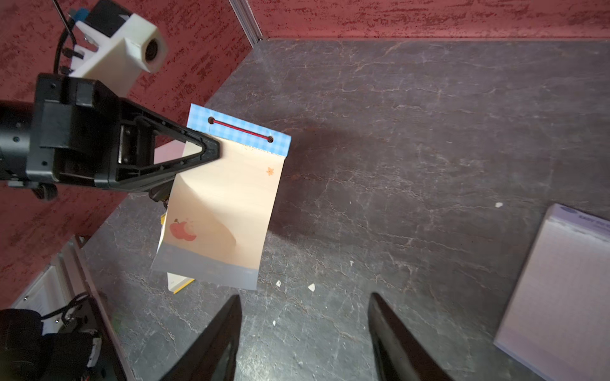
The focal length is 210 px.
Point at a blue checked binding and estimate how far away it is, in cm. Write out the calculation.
Pixel: (198, 123)
Endpoints: (189, 115), (288, 148)
Apparent size = sqrt((288 - 189)**2 + (148 - 115)**2) = 104 px
Actual size ~ 9.0 cm
Distance from the camera = focal length * actual size / apparent size = 210 * 9.0 / 104 = 18.2 cm
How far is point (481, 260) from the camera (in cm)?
23.1
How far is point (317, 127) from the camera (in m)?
0.408
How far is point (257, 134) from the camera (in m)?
0.196
